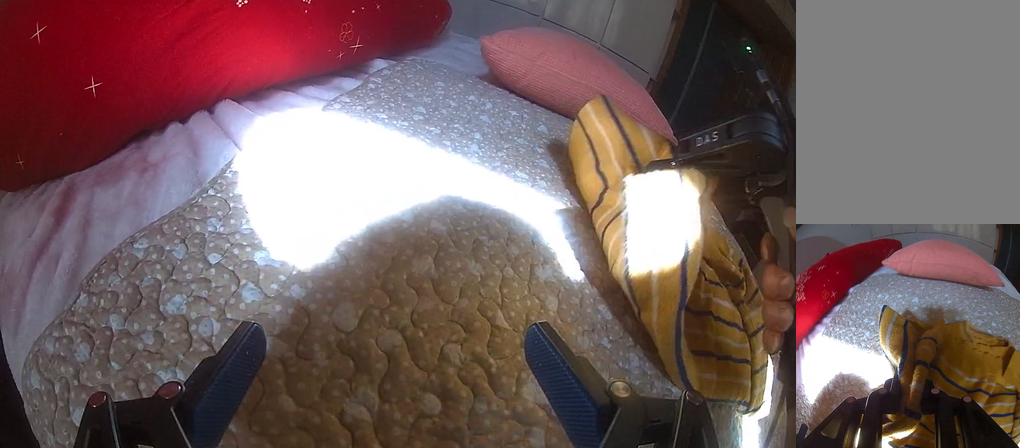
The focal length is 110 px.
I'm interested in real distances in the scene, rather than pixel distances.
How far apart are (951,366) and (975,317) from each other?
159mm

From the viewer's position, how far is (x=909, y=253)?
26.3cm

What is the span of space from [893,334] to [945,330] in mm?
103

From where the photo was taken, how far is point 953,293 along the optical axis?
0.910 feet

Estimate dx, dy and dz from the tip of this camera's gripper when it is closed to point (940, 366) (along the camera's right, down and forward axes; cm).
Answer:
(4.6, -0.1, 1.7)

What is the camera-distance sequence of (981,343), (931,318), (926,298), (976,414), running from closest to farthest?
(976,414)
(981,343)
(931,318)
(926,298)

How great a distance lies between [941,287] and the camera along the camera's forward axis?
0.298 metres

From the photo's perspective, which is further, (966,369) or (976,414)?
(966,369)

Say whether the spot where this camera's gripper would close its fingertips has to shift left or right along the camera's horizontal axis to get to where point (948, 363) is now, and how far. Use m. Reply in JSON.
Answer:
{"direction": "right", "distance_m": 0.058}

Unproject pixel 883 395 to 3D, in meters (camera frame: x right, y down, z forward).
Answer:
(-0.019, 0.045, 0.071)

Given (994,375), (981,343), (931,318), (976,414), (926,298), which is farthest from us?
(926,298)

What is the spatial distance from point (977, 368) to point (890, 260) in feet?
1.218

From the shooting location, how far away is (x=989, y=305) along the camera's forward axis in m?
0.245

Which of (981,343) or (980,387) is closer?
(980,387)

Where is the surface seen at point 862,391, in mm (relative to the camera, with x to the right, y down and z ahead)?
(-81, 98, 156)

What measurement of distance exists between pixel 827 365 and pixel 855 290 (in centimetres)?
28.0

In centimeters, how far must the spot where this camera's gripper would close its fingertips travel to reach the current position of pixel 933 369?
3.8

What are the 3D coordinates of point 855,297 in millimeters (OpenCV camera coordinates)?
(-178, -134, 313)

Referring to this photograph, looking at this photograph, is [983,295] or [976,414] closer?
[976,414]

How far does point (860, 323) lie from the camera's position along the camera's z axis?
247 millimetres

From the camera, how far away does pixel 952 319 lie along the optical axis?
223mm

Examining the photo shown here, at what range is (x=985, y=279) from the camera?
0.235 metres

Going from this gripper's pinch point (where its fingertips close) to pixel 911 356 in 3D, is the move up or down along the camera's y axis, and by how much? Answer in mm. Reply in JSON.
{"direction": "up", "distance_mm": 22}

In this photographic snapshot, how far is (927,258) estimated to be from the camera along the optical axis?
0.259 metres

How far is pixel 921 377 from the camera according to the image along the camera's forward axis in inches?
3.72

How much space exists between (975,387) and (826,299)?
0.467 meters

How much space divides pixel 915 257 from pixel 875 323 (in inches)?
9.51
